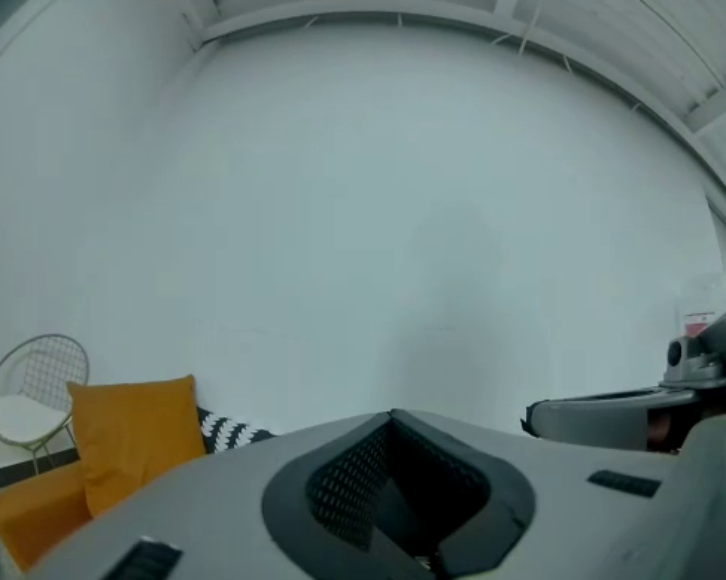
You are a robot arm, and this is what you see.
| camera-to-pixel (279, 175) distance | 741 millimetres. |
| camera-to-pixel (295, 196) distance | 719 millimetres. |
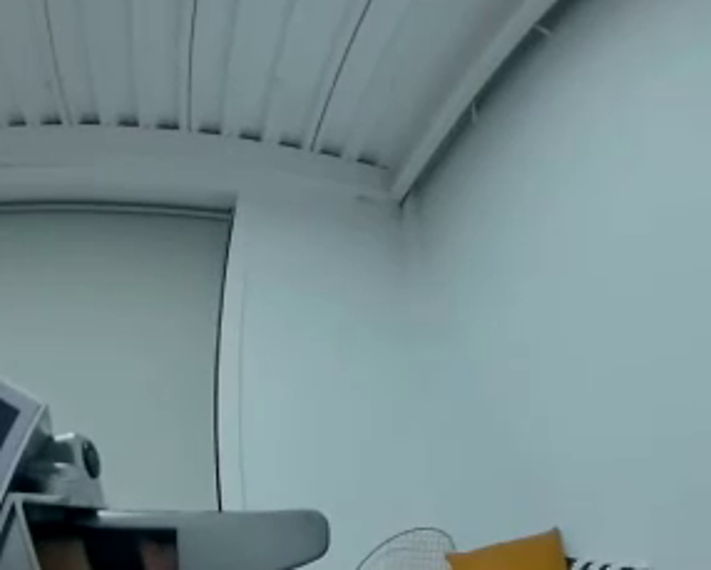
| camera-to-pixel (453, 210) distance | 2020 millimetres. |
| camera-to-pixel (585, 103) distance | 1231 millimetres. |
